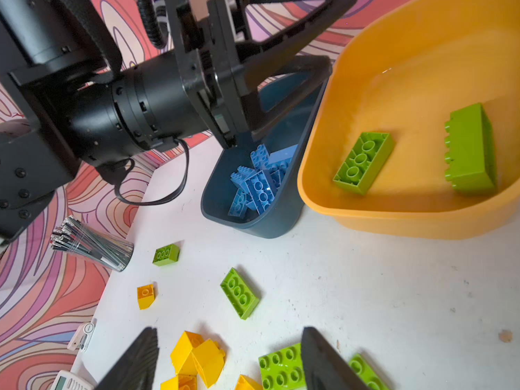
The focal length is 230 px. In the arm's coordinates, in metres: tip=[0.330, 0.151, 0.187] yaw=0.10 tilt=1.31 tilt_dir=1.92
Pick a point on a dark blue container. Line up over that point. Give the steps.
Dark blue container: pixel (266, 222)
Going straight down, the gripper lands at: (369, 386)
Error right in the image ≈ -0.038 m
Error up in the image ≈ 0.148 m
Image right, in the arm's axes = (cos(yaw), sin(yaw)) = (cos(0.10), sin(0.10)) = (0.995, 0.100)
Image up, in the arm's axes = (-sin(yaw), cos(yaw)) = (-0.100, 0.995)
Move = error right × image right + error up × image up = -0.038 × (0.995, 0.100) + 0.148 × (-0.100, 0.995) = (-0.053, 0.143) m
Goal = tip + move = (0.330, 0.151) + (-0.053, 0.143) = (0.277, 0.294) m
Distance to move = √((-0.053)² + 0.143²) = 0.153 m
Lined up before moving (within 0.02 m)? 0.153 ≥ 0.02, so no
